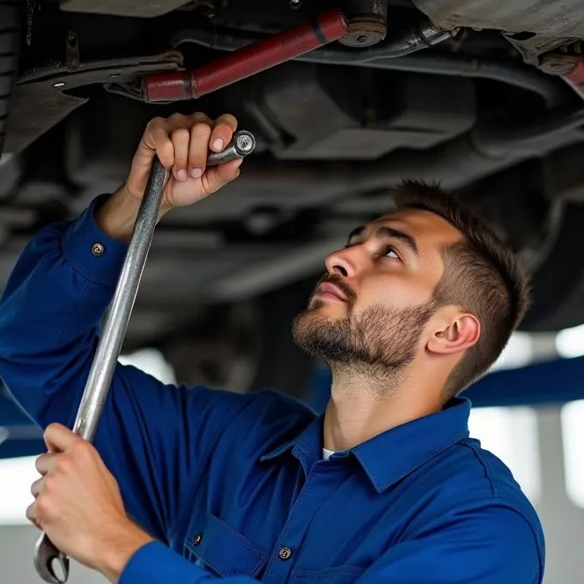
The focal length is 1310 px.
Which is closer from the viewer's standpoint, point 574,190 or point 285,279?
point 574,190

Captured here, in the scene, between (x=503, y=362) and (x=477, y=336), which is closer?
(x=477, y=336)

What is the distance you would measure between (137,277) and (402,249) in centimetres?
37

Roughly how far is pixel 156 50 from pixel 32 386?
0.48 metres

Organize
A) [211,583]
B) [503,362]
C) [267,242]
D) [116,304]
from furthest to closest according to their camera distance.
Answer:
[503,362], [267,242], [116,304], [211,583]

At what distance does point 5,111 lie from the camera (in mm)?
1487

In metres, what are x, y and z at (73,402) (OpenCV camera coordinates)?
(-0.30, 0.15, 1.78)

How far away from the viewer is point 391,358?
5.34 ft

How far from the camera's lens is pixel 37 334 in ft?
5.64

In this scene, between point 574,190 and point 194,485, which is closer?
point 194,485

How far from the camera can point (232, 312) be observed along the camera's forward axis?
3.73 m

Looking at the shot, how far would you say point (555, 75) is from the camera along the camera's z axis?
71.9 inches

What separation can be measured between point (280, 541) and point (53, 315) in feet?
1.40

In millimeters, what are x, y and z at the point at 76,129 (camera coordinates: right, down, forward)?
(-358, -268, 2193)

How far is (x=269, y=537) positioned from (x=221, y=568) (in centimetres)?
7

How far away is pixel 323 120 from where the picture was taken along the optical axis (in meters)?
2.06

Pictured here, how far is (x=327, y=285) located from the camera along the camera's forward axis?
1660 mm

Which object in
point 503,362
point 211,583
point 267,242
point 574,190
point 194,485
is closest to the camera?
point 211,583

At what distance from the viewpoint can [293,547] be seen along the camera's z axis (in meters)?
1.53

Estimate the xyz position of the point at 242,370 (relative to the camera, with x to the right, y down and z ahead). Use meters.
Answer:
(-0.14, 0.22, 3.64)

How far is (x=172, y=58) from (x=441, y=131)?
66 centimetres

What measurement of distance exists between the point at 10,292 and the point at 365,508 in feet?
1.90

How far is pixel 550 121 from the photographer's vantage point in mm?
2034
